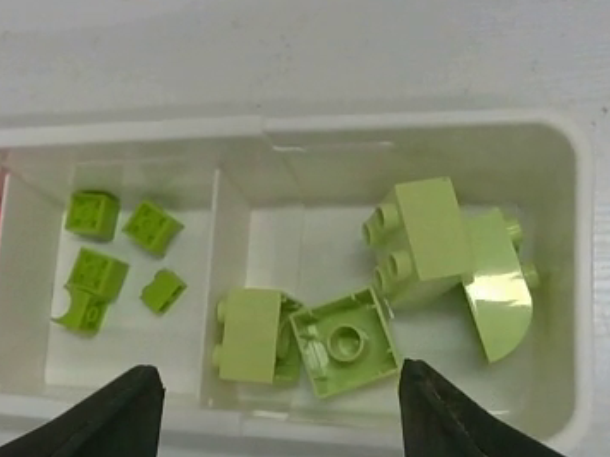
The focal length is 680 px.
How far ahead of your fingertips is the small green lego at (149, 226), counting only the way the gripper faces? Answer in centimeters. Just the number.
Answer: 11.2
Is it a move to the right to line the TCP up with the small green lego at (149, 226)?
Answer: No
